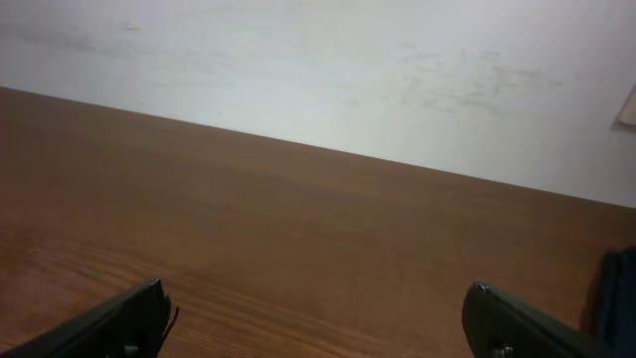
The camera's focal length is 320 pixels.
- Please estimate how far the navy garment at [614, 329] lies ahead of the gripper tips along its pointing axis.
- Roughly 14.6 cm
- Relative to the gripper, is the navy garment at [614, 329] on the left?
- No
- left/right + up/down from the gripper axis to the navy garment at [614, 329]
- Right: 28.1 cm; down: 18.4 cm
